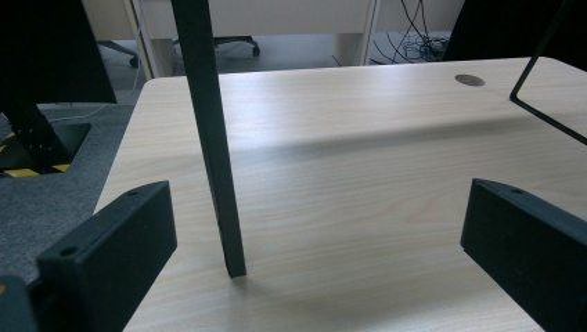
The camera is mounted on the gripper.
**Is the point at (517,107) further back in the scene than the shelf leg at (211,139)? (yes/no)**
Yes.

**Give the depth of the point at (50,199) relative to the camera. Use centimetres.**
Around 107.1 cm.

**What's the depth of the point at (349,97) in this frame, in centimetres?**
About 44.2 cm from the camera.

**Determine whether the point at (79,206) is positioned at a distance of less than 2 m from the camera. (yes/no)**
Yes.

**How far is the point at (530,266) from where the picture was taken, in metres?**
Around 0.076 m.

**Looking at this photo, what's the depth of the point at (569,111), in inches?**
16.9 in, roughly.

